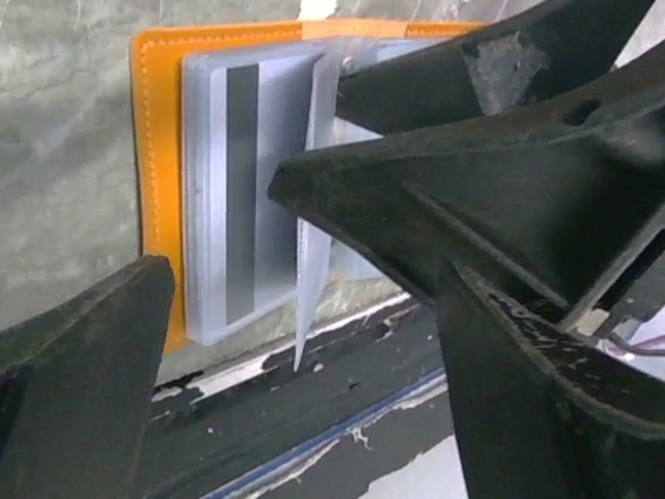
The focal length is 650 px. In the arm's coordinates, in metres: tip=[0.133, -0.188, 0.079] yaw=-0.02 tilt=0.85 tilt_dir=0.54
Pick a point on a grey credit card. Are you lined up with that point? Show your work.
Grey credit card: pixel (233, 187)
Where the gripper would land if it went straight down: (168, 175)
Error right in the image ≈ 0.018 m
Error up in the image ≈ -0.007 m
Image right, in the arm's axes = (cos(yaw), sin(yaw)) = (cos(-0.02), sin(-0.02)) = (1.000, -0.020)
Image up, in the arm's axes = (-sin(yaw), cos(yaw)) = (0.020, 1.000)
Move = error right · image right + error up · image up = 0.018 · (1.000, -0.020) + (-0.007) · (0.020, 1.000) = (0.018, -0.007) m
New position = tip + move = (0.133, -0.188) + (0.018, -0.007) = (0.151, -0.195) m
Length of the move = √(0.018² + (-0.007)²) = 0.019 m
Lined up (within 0.02 m)? 0.019 < 0.02, so yes
